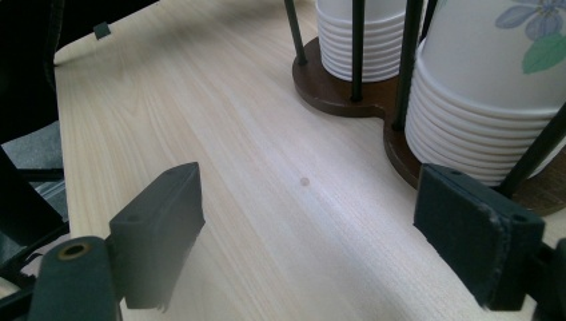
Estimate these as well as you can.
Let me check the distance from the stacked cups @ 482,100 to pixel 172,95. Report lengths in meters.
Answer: 0.245
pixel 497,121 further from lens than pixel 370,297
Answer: No.
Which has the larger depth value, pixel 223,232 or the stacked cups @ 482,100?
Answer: pixel 223,232
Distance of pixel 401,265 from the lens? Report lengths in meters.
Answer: 0.143
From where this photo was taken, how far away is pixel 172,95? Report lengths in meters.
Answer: 0.273
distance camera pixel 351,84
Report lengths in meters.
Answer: 0.211
